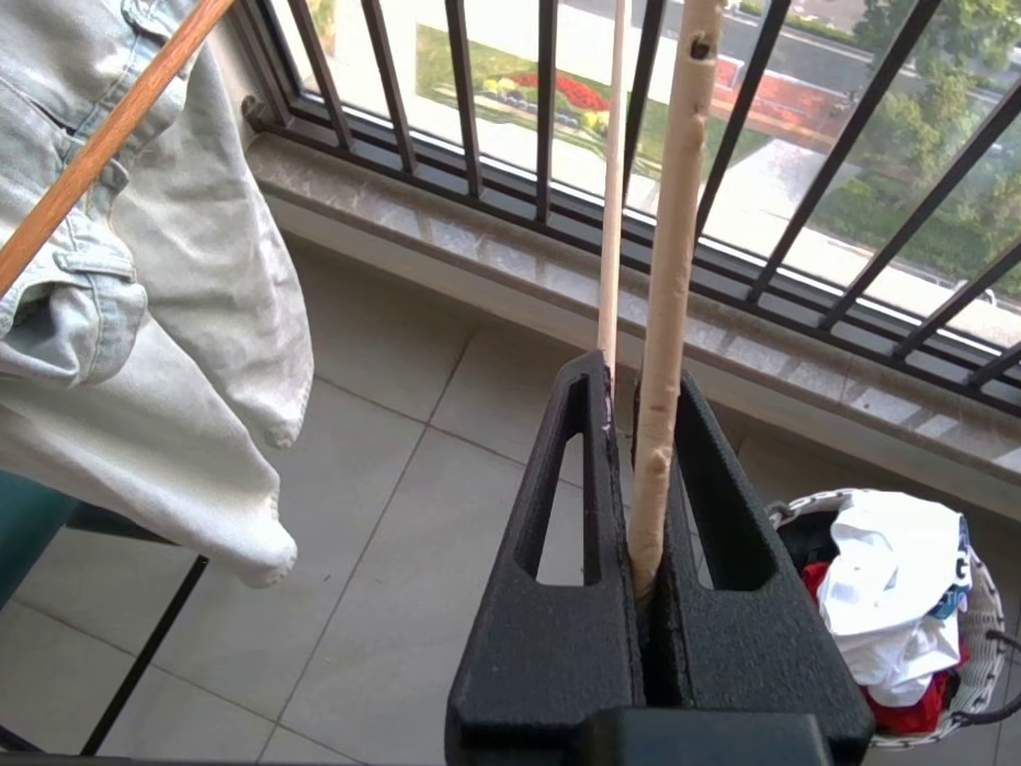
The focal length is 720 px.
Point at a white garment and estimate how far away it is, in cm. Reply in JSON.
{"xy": [891, 574], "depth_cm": 97.7}
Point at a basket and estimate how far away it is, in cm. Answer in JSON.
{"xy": [988, 640], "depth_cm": 104.1}
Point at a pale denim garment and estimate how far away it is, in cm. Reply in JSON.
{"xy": [140, 424], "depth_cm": 62.2}
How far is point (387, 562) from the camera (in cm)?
134.8
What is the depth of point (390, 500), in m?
1.38
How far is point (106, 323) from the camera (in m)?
0.44
